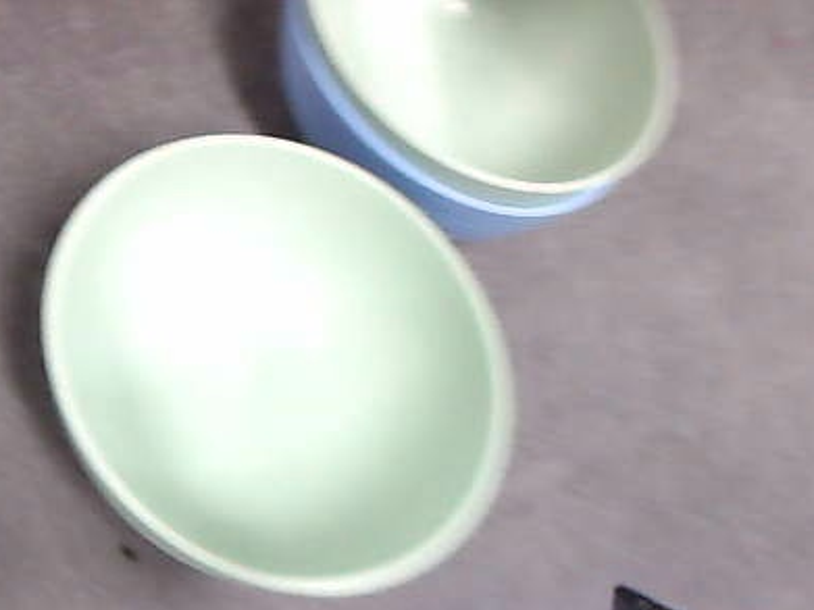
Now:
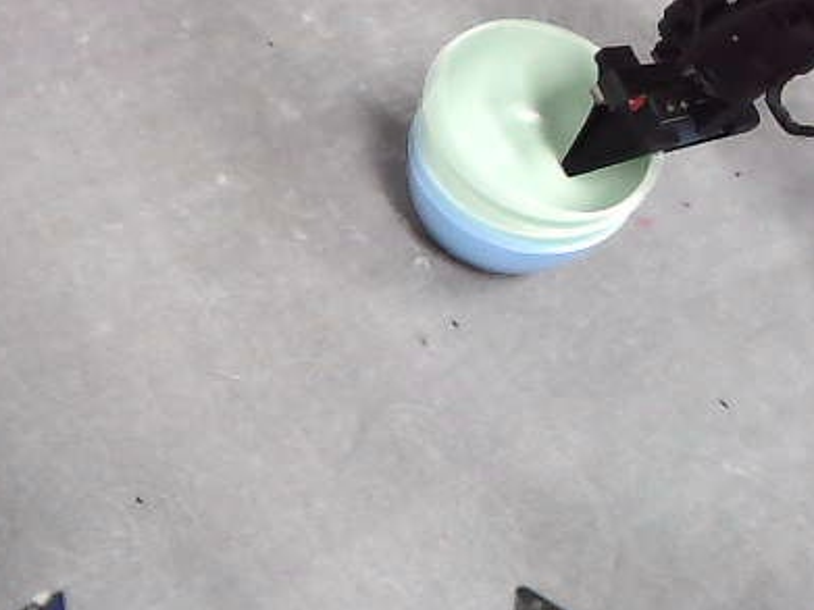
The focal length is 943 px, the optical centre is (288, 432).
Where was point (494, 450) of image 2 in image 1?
[623, 256]
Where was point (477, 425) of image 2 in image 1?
[606, 221]
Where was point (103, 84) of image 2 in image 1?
out of view
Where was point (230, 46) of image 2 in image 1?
out of view
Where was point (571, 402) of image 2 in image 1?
[711, 221]
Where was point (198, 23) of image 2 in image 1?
out of view
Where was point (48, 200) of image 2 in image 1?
out of view
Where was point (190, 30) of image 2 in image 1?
out of view
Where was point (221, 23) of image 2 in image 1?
out of view
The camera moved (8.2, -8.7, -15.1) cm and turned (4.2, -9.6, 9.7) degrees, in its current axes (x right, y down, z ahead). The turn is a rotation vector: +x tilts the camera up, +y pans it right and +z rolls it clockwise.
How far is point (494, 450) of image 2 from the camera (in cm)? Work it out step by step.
Match in image 1: (623, 256)
Lens distortion: small
With the camera's turn undone = (623, 256) rotated by (-4.2, 9.6, -9.7) degrees = (775, 245)
Disparity in x = 775 - 494 = 281 px
Pixels from centre = 775 - 288 = 487 px
Depth = (focal length · move right - pixels from centre · move ahead) / disparity = (943 · 8.2 - 487 · (-15.1)) / 281 = (7732.6 - (-7353.7)) / 281 = 15086.3 / 281 = 53.7 cm
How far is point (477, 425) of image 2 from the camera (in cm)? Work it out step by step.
Match in image 1: (606, 221)
Lens distortion: small
With the camera's turn undone = (606, 221) rotated by (-4.2, 9.6, -9.7) degrees = (749, 213)
Disparity in x = 749 - 477 = 272 px
Pixels from centre = 749 - 288 = 461 px
Depth = (focal length · move right - pixels from centre · move ahead) / disparity = (943 · 8.2 - 461 · (-15.1)) / 272 = (7732.6 - (-6961.1)) / 272 = 14693.7 / 272 = 54.0 cm
